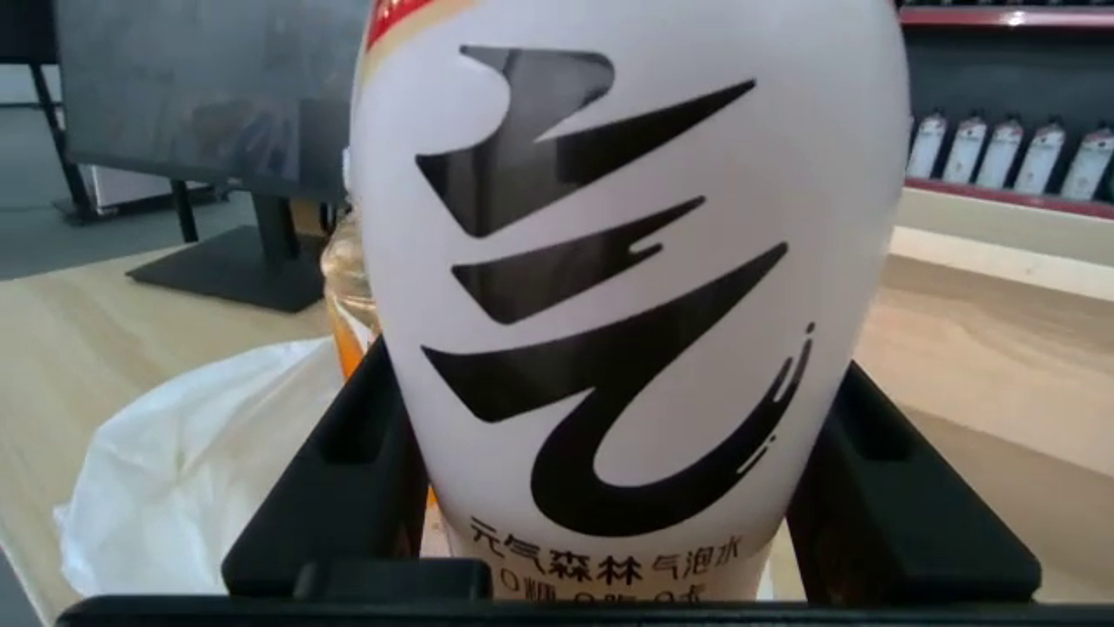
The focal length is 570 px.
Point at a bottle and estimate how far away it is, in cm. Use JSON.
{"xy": [629, 209], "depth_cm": 5.5}
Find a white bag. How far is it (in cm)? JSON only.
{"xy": [187, 458], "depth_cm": 30.5}
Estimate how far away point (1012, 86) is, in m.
1.45
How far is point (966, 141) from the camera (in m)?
1.43
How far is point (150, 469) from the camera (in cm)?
29.4
